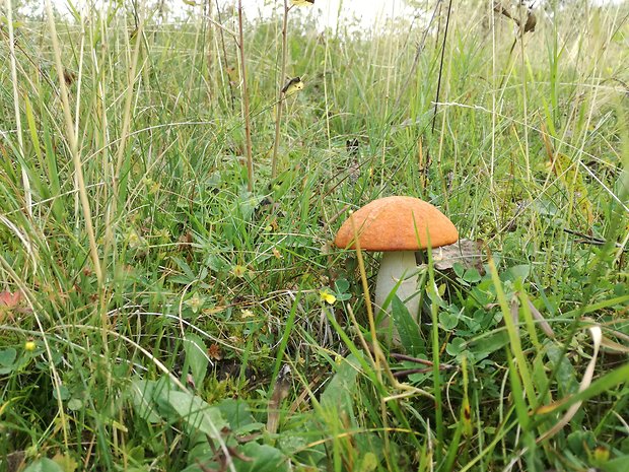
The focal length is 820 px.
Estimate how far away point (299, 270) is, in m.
0.681
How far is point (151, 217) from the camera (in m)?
0.674
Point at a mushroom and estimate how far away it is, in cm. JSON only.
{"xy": [397, 243], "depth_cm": 60.0}
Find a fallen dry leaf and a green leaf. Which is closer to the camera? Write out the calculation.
Fallen dry leaf: pixel (460, 255), depth ~ 66.0 cm
Green leaf: pixel (197, 413), depth ~ 49.4 cm
Compare the depths: 49.4 < 66.0
Answer: green leaf
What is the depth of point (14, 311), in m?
0.540
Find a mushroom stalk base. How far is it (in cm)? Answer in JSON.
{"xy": [404, 290], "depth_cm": 66.2}
